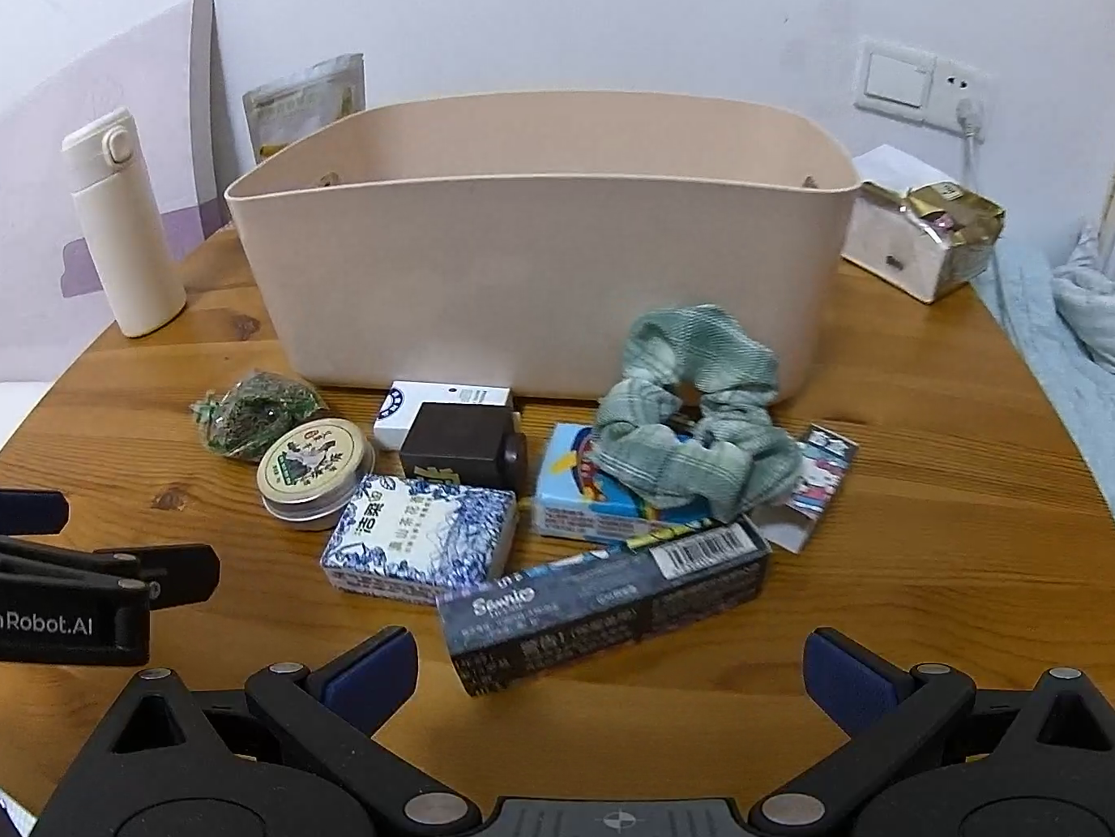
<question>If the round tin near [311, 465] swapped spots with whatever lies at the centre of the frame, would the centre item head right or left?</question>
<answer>left</answer>
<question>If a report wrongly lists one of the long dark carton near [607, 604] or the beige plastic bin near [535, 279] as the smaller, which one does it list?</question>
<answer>the beige plastic bin</answer>
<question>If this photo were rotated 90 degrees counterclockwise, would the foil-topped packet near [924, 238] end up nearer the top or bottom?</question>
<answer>top</answer>
